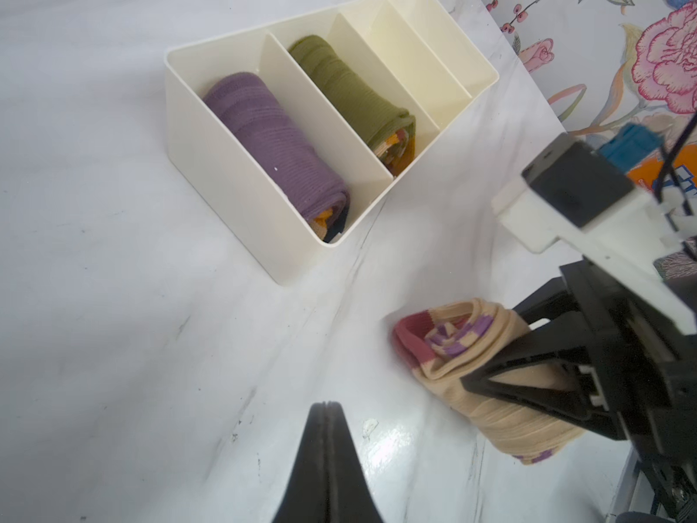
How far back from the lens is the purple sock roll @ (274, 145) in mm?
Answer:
157
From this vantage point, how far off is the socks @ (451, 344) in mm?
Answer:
195
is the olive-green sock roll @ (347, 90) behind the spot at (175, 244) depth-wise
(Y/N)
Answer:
Y
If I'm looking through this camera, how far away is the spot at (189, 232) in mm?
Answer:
175
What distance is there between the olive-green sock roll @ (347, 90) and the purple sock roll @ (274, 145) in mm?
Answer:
72
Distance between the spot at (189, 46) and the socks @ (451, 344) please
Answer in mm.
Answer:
213
